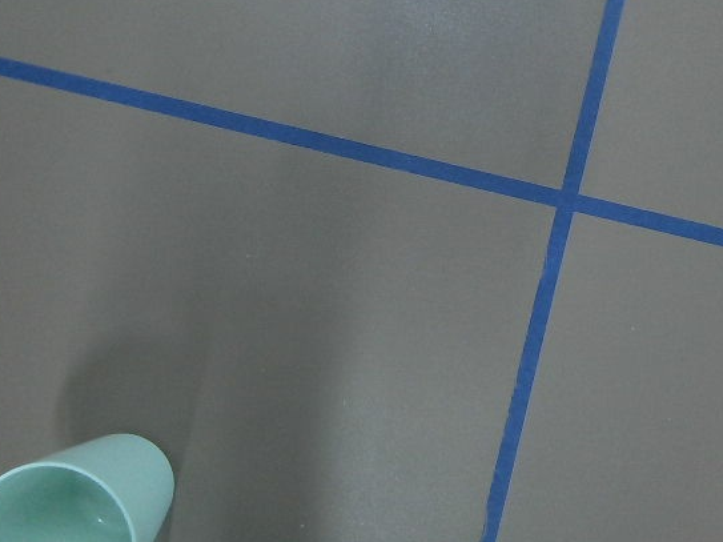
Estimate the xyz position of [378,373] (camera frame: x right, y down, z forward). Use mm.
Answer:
(10, 58, 348)

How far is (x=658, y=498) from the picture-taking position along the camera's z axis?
13.66 inches

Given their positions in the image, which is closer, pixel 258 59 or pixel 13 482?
pixel 13 482

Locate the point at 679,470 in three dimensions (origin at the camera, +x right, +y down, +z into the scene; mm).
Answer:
(182, 114, 346)

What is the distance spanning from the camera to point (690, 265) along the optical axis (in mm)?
342

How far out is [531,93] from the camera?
0.342m

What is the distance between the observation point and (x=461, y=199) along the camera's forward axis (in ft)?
1.130

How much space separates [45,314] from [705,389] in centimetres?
37.5

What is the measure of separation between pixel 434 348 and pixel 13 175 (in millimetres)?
255

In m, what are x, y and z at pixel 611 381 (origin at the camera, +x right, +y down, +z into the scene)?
(0.142, 0.063, 0.346)

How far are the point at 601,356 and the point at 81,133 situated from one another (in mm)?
318

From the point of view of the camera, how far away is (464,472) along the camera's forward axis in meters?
0.349

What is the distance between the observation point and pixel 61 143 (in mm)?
348

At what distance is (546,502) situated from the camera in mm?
349

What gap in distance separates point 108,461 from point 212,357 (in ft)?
0.255

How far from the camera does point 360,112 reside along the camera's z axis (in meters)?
0.344

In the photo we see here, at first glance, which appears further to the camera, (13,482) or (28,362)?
(28,362)

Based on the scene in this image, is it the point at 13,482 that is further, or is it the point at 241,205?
the point at 241,205

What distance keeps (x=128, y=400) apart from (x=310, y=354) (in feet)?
0.345

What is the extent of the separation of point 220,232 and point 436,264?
12.3cm

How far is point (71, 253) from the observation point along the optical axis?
0.350 m
